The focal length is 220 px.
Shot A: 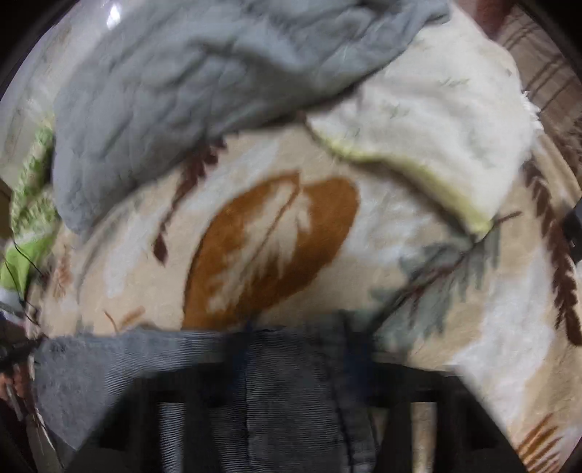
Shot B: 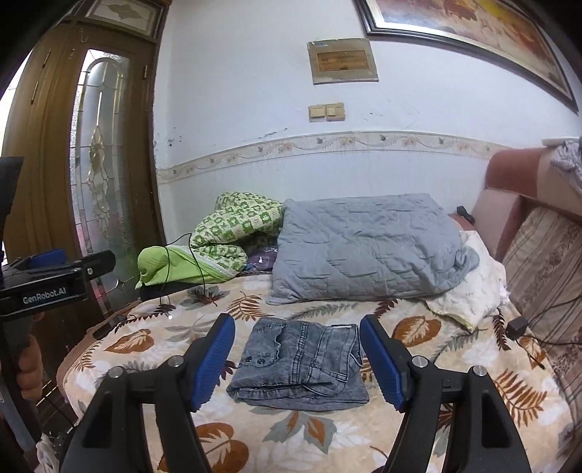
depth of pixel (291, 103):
907 millimeters.
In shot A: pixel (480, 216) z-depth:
96 millimeters.
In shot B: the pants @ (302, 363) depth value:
340 millimeters.
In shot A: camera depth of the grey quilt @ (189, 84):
134 millimeters.
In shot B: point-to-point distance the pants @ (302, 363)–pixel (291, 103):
1084 millimeters.
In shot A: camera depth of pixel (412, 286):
112 millimeters.
